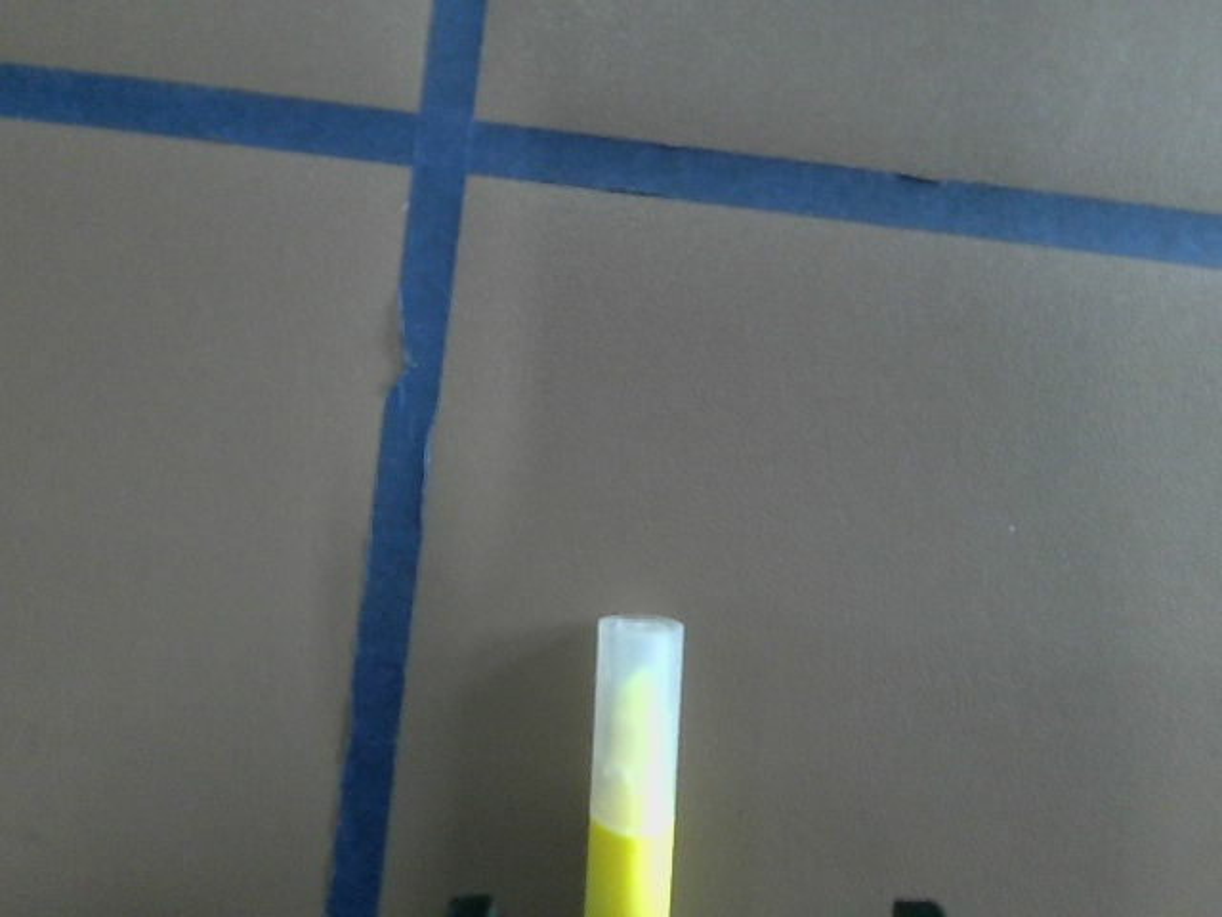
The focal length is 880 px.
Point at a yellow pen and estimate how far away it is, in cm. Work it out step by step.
Pixel: (631, 805)
Endpoints: (592, 765), (676, 769)
Size in the image = sqrt((676 - 592)^2 + (769 - 765)^2) = 84 px
True size: about 1.5 cm
Depth = focal length * true size / size in the image = 880 * 1.5 / 84 = 15.7 cm
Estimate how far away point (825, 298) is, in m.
0.17
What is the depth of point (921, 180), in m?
0.17
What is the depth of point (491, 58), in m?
0.17
